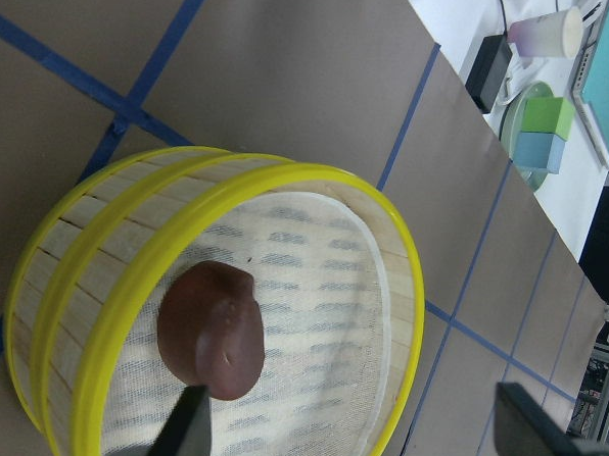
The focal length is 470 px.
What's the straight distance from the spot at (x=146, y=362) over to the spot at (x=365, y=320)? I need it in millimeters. 160 mm
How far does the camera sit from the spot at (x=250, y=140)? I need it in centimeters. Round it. 35 cm
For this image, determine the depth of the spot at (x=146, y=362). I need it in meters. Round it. 0.22 m
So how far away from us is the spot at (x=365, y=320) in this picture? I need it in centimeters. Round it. 33 cm
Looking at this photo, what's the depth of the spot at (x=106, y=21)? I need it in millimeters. 268 mm
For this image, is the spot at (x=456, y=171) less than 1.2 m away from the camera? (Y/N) Y
